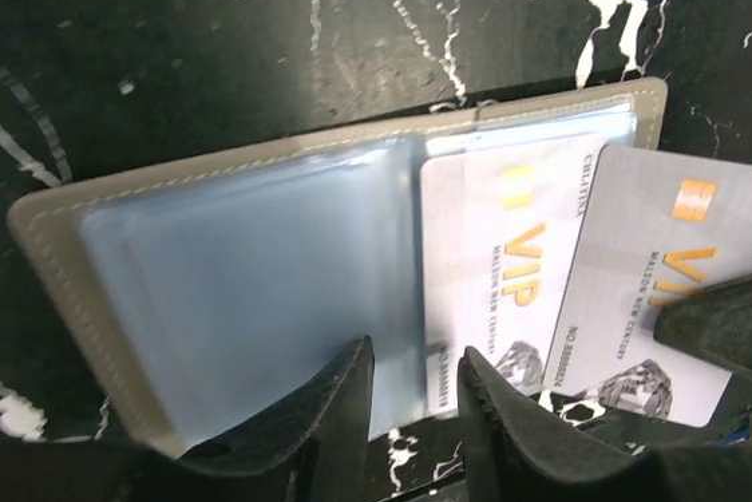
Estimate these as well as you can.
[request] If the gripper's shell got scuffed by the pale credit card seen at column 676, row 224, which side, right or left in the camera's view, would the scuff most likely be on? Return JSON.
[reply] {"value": "right"}
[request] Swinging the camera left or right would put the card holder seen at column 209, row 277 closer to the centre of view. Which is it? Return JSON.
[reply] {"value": "left"}
